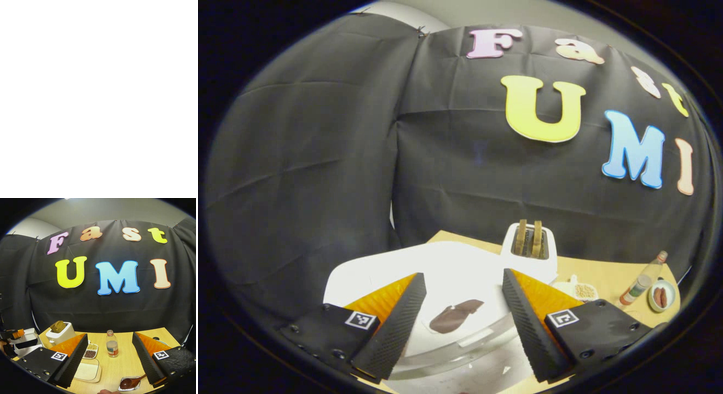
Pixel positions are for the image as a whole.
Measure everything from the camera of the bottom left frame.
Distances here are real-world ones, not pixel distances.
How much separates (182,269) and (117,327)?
96.1cm

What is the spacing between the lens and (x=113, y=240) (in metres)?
0.721

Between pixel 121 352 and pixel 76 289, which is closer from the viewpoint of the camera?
pixel 121 352

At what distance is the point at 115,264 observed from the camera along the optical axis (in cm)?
73.6

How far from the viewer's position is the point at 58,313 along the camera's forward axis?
0.884 m

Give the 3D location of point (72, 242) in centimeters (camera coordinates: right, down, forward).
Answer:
(-32.0, -69.2, 79.9)

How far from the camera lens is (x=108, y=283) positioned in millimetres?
759

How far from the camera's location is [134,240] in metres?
0.677

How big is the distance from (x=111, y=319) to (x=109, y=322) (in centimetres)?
3.9

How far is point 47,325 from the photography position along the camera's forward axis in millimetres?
908

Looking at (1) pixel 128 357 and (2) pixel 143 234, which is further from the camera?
(2) pixel 143 234

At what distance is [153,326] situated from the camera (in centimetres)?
69.9

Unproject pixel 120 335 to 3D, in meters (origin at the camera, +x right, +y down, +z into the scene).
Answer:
(0.178, 0.377, 0.650)

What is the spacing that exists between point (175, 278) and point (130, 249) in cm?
56.5

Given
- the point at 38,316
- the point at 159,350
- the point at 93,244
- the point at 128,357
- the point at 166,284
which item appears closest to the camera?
the point at 159,350

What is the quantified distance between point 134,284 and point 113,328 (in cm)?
50.3

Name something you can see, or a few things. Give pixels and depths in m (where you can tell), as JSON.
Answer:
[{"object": "bottle", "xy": [112, 347], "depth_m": 0.386}, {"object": "wooden table", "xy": [122, 364], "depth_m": 0.340}, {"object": "plate", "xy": [164, 343]}, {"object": "small metal tray", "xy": [122, 388]}, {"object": "rice cooker", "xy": [26, 340]}, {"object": "white toaster", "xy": [61, 334], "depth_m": 0.473}]

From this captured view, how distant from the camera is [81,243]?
783mm
